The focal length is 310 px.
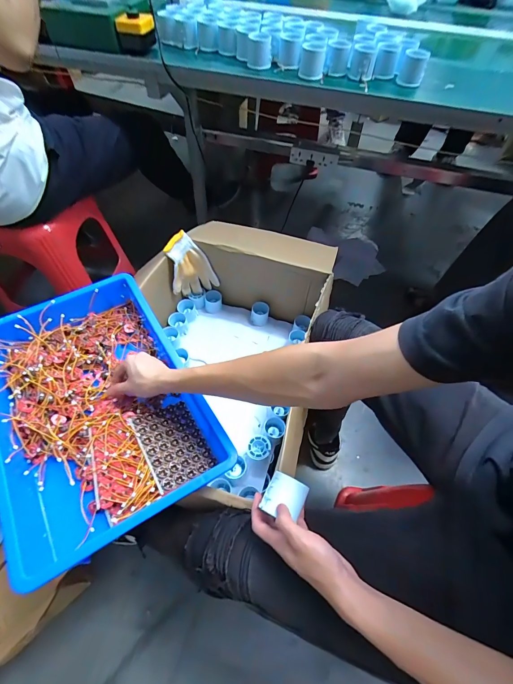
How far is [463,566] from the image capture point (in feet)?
1.129

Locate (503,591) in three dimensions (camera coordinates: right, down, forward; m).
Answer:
(0.252, 0.254, 0.318)

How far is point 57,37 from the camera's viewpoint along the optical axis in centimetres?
74.1

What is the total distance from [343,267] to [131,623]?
1335mm

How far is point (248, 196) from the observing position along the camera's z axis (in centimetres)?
151.9

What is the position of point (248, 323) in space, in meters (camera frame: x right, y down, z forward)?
(-0.024, -0.055, 0.945)

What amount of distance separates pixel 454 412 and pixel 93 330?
0.640 meters

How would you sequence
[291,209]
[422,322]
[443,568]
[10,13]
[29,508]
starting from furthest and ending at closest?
[291,209] > [10,13] > [29,508] > [443,568] > [422,322]

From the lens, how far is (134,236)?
1183mm

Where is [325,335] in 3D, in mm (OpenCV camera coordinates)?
(135, -14, 607)

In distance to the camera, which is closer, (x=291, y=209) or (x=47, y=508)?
(x=47, y=508)

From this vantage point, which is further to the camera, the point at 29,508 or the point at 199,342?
the point at 199,342

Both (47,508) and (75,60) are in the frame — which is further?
(75,60)

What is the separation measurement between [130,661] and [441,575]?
746 mm

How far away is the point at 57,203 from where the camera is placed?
804 mm

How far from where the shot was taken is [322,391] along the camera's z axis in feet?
1.162

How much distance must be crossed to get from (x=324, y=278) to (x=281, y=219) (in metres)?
1.005

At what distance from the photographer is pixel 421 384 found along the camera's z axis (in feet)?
0.956

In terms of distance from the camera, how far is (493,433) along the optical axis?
0.415 meters

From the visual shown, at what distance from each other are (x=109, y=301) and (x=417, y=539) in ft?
2.143

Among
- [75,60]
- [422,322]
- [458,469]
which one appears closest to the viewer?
[422,322]

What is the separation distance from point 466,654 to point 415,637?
4.2cm

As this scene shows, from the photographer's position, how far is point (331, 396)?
0.352 metres
